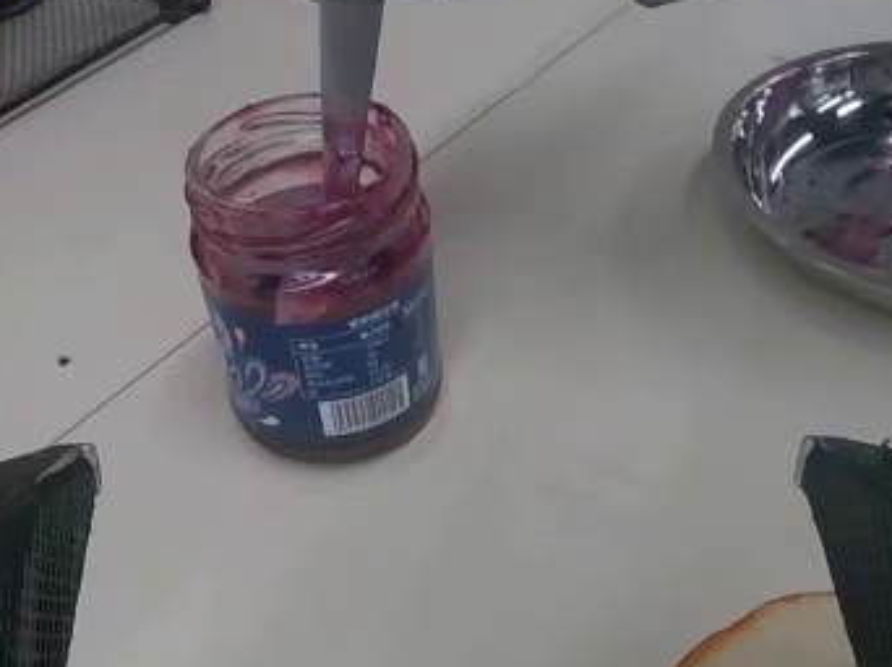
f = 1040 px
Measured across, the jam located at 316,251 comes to 0.053 m.
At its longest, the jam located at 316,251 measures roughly 0.090 m.
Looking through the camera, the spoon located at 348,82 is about 0.234 m away.
